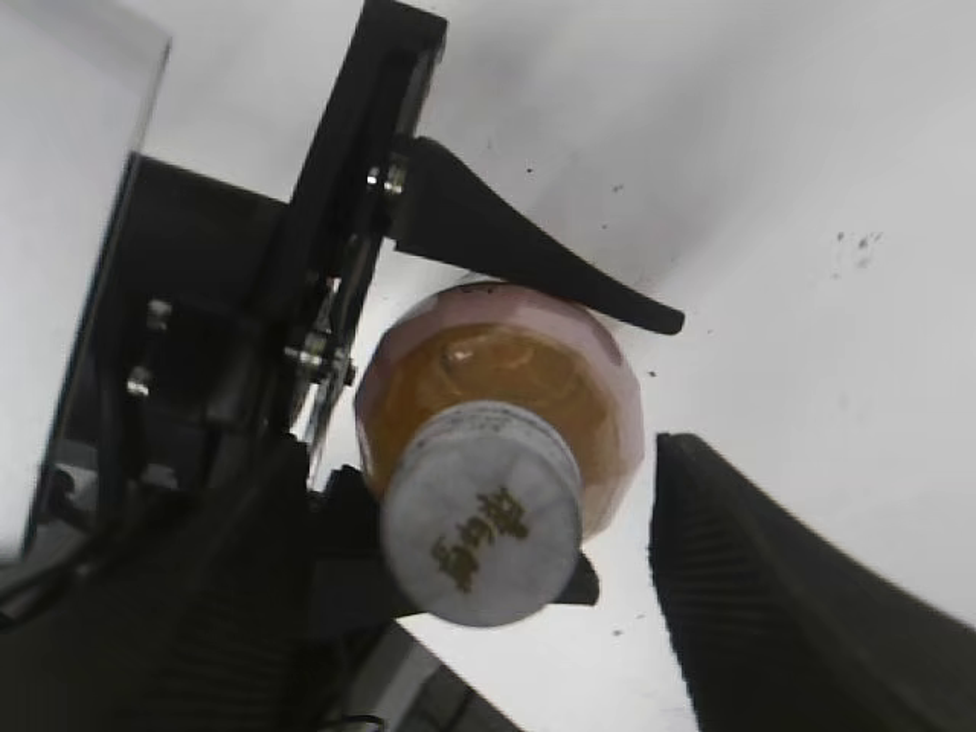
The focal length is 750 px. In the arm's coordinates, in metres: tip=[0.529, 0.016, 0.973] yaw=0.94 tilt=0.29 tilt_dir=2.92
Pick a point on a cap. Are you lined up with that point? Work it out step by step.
Cap: at (479, 532)
Spot straight below the gripper: (484, 493)
Error right in the image ~ 0.002 m
Error up in the image ~ 0.001 m
Image right, in the arm's axes = (cos(yaw), sin(yaw)) = (cos(0.94), sin(0.94)) = (0.590, 0.808)
Image up, in the arm's axes = (-sin(yaw), cos(yaw)) = (-0.808, 0.590)
Move = error right * image right + error up * image up = 0.002 * (0.590, 0.808) + 0.001 * (-0.808, 0.590) = (0.000, 0.002) m
New position = tip + move = (0.529, 0.016) + (0.000, 0.002) = (0.529, 0.018) m
Distance to move = sqrt(0.000**2 + 0.002**2) = 0.002 m
Lined up (within 0.02 m)? 0.002 < 0.02, so yes
